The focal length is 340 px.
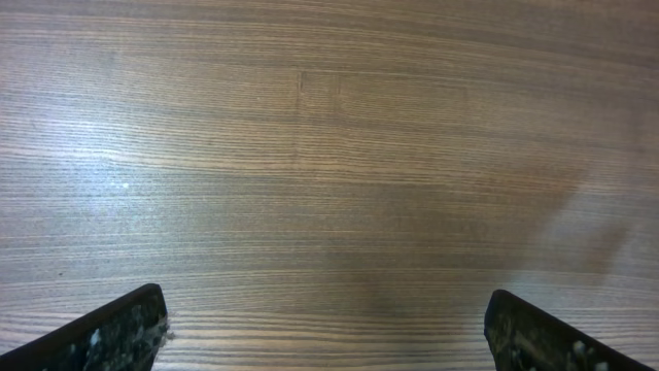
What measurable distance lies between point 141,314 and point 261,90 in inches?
10.10

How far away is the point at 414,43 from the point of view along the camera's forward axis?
0.337m

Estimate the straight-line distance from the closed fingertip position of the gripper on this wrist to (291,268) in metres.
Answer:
0.209

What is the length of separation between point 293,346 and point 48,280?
0.681 feet

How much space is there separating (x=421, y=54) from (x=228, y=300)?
299 mm

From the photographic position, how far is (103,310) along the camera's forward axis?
7.4 cm

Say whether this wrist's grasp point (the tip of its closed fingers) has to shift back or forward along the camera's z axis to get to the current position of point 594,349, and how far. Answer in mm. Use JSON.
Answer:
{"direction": "back", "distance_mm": 33}

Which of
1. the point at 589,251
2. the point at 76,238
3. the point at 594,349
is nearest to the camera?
the point at 594,349

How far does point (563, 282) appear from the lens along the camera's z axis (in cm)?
34.0

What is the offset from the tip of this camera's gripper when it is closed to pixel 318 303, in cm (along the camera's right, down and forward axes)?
(-0.9, 7.1, 20.4)

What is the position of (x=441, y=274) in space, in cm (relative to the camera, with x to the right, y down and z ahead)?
(10.7, 8.5, 31.9)

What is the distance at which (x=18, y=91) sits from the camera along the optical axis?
27.7 centimetres

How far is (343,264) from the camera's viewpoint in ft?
1.003

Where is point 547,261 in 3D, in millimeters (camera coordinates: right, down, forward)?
(223, 77, 339)

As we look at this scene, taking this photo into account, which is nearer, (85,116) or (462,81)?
(85,116)

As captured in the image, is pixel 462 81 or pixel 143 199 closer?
pixel 143 199

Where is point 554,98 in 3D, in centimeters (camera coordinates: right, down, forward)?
(24.3, -9.5, 35.8)

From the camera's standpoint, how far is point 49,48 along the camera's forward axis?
28.4 cm

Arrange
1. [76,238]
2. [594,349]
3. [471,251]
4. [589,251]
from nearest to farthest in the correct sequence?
[594,349] → [76,238] → [471,251] → [589,251]

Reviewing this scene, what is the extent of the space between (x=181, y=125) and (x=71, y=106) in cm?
9.1

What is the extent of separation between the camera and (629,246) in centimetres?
35.6

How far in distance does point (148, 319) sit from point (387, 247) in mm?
250

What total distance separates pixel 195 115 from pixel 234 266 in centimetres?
13.8

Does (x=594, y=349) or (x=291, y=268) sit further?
(x=291, y=268)

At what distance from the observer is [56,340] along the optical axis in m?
0.062

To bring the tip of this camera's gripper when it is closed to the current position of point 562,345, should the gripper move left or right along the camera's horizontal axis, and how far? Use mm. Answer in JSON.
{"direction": "right", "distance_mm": 48}

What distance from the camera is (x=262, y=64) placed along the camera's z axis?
31.1cm
